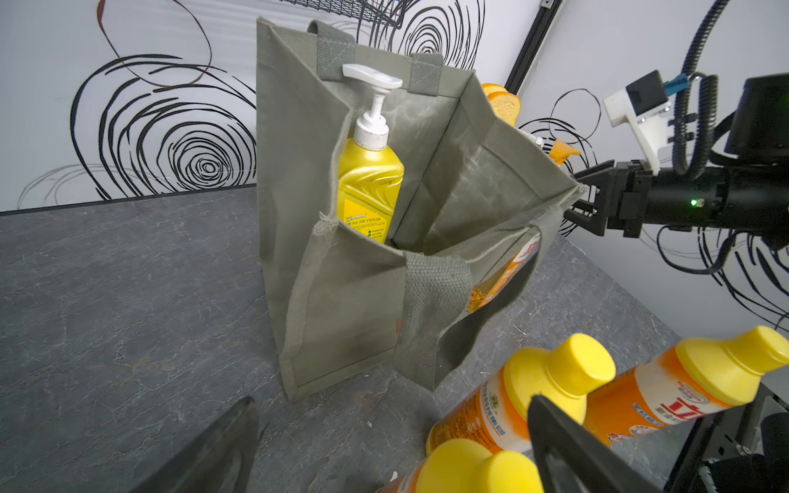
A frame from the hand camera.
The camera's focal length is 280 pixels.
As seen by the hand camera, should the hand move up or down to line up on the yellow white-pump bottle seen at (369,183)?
up
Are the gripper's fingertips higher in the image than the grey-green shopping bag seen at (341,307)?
no
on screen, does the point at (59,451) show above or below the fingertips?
below
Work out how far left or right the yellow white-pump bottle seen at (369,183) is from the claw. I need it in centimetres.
left by 2.5
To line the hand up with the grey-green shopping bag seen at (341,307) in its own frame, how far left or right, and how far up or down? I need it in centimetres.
left by 3.9, then down by 4.7
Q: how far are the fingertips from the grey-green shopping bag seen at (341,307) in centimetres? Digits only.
12.5
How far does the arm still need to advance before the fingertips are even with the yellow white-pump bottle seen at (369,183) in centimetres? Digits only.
23.6
